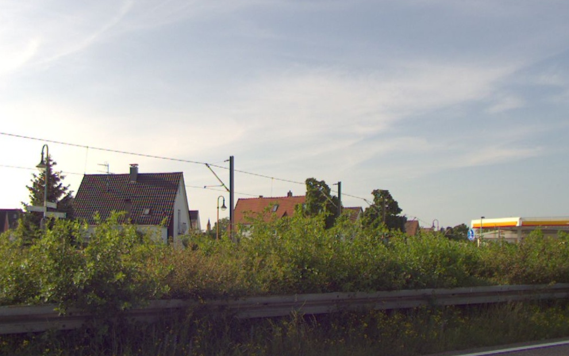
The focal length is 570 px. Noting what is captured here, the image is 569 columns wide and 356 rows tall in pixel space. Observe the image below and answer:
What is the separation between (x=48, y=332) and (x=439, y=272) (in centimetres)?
680

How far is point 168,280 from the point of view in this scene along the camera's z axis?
6414 millimetres

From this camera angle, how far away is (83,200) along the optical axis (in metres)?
48.9

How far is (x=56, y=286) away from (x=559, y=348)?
7.14 meters

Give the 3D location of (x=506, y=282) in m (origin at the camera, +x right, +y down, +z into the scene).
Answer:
(3.95, 1.84, 11.03)

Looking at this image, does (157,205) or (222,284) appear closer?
(222,284)

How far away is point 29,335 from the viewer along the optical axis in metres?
5.47

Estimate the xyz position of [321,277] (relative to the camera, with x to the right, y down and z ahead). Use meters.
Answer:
(0.50, 1.36, 8.15)

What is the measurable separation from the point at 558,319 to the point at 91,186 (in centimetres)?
4577

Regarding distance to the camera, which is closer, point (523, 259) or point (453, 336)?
point (453, 336)

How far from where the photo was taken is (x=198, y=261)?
8045 mm

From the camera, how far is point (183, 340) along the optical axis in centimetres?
643

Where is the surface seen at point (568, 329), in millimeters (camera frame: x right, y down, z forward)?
(4794, 2541, 10542)

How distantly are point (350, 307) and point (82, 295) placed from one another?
4.17m

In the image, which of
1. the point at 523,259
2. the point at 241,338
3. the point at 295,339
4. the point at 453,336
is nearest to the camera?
the point at 241,338

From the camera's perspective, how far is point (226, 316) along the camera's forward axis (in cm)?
702

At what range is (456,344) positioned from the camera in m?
8.44

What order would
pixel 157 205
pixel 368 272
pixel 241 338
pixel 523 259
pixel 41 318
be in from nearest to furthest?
pixel 41 318 → pixel 241 338 → pixel 368 272 → pixel 523 259 → pixel 157 205

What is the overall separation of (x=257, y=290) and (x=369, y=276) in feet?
7.01

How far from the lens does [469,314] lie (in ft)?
32.4

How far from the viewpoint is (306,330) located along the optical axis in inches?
305

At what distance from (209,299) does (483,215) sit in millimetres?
80826

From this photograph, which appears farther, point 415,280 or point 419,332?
point 415,280
